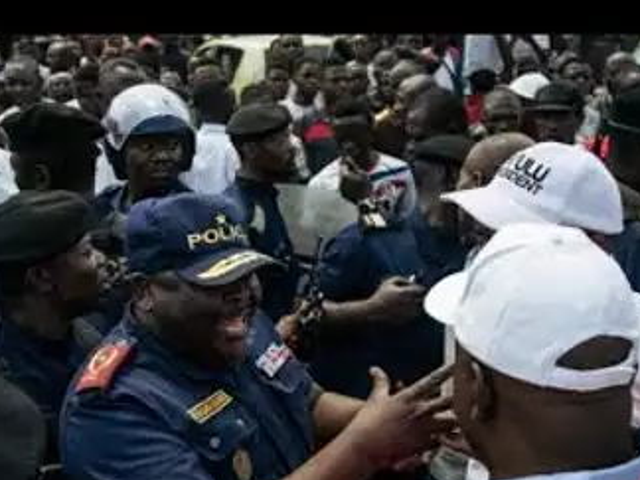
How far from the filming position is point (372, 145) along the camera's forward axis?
673 centimetres

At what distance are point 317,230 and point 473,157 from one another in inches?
73.5

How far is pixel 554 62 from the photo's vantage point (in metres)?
12.8

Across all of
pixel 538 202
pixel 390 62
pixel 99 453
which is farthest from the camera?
pixel 390 62

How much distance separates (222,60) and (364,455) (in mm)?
11648

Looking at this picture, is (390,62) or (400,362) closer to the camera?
(400,362)

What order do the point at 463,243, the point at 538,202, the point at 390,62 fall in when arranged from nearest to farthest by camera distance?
the point at 538,202, the point at 463,243, the point at 390,62

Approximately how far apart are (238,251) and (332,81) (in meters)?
7.56

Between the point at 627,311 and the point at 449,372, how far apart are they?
1.56 ft

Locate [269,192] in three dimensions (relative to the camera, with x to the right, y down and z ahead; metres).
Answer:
(-0.21, -0.20, 5.39)

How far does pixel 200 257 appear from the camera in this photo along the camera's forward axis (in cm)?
269

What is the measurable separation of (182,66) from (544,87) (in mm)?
7939

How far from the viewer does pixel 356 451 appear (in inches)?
95.2

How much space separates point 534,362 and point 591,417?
0.43 feet

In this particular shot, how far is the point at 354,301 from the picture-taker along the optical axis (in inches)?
172

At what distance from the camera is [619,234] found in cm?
322

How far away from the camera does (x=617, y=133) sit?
395 centimetres

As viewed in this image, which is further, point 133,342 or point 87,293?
point 87,293

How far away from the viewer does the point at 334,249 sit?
443 centimetres

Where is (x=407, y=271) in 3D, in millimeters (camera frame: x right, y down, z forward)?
(303, 109, 4390)

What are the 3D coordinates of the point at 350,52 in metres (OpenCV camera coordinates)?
(0.32, -1.96, 13.33)

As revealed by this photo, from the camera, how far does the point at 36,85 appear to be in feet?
32.6

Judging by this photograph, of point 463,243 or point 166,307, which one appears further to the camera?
point 463,243
